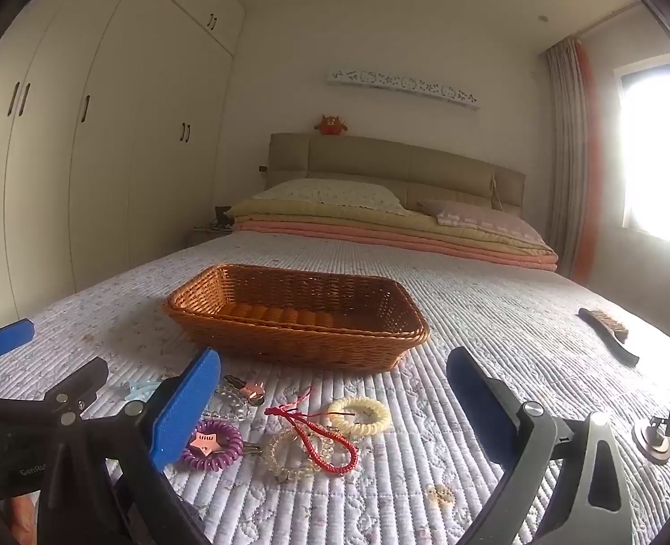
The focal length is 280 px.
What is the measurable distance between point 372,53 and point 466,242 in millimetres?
1639

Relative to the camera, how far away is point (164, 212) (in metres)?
1.438

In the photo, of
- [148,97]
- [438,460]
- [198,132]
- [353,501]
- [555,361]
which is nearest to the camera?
[353,501]

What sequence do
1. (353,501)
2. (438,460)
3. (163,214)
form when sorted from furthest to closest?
(163,214) → (438,460) → (353,501)

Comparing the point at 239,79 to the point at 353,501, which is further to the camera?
the point at 239,79

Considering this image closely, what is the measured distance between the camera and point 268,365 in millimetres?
283

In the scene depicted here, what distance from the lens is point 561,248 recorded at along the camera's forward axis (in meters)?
1.643

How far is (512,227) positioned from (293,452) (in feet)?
4.914

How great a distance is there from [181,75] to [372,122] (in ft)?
4.522

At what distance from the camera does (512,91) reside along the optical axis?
5.157 feet

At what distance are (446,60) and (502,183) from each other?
110.1 cm

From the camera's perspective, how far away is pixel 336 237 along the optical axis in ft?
4.017

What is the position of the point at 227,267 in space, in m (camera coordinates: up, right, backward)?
(0.008, -0.168, -0.411)

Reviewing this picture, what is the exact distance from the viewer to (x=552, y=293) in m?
0.749

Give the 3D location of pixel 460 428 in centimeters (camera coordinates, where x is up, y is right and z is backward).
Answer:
(-14.4, 11.6, -20.6)

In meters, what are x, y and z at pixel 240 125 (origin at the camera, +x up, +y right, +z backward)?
(1.155, -0.736, -1.852)

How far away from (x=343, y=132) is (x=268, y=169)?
1.962ft

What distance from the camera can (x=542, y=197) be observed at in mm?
1761

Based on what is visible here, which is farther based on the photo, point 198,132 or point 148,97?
point 198,132

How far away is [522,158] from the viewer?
1709 mm

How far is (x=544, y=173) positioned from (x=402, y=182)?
52.61 inches

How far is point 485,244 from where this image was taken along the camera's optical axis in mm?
1217

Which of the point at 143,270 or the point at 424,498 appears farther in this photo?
the point at 143,270
